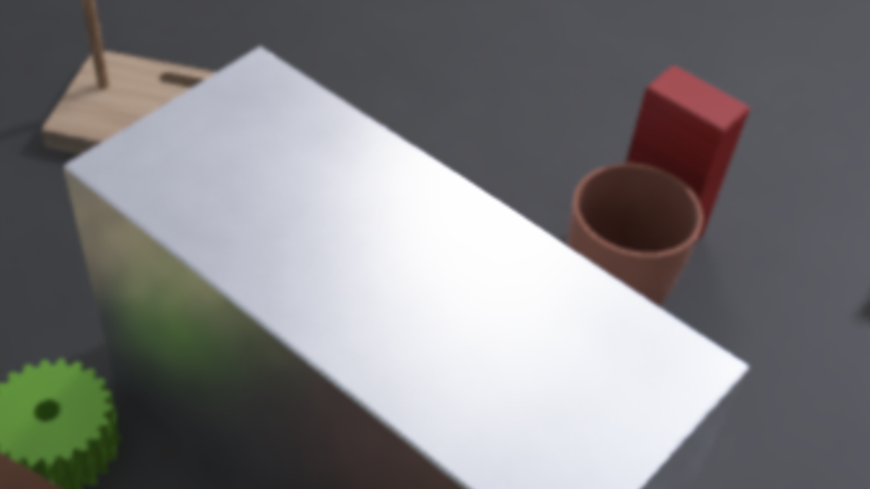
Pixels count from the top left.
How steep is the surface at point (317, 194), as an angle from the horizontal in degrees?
0
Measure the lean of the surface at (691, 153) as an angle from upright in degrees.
0
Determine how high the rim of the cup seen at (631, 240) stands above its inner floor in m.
0.043
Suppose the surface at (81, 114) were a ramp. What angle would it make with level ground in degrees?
0
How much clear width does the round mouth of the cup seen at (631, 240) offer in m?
0.043
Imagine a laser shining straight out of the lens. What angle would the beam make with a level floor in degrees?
48
